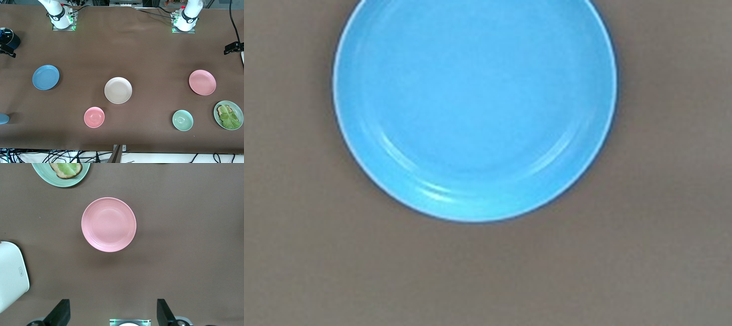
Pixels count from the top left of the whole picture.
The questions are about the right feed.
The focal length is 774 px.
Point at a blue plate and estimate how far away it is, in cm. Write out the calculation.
Position in the image: (476, 84)
Edge pixels: (332, 83), (617, 83)
Apparent size = 617 - 332 = 285 px
Real size ≈ 20.0 cm
Depth = focal length × real size / apparent size = 774 × 20.0 / 285 = 54.3 cm
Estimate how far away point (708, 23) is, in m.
0.55
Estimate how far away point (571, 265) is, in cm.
58.8
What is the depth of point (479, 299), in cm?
59.5
